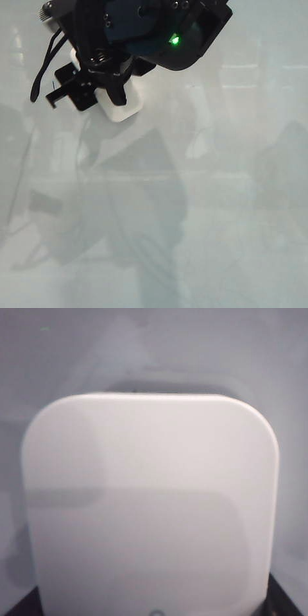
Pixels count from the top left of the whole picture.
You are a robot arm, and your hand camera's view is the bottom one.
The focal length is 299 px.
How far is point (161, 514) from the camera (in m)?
0.081
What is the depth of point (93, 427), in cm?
7.7
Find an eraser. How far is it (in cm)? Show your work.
Position in the image: (152, 510)
Edges: (26, 504), (275, 504)
Size in the image = 275 - 26 = 249 px
True size ≈ 6.5 cm
Depth = focal length · true size / size in the image = 299 · 6.5 / 249 = 7.8 cm
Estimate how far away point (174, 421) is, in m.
0.078
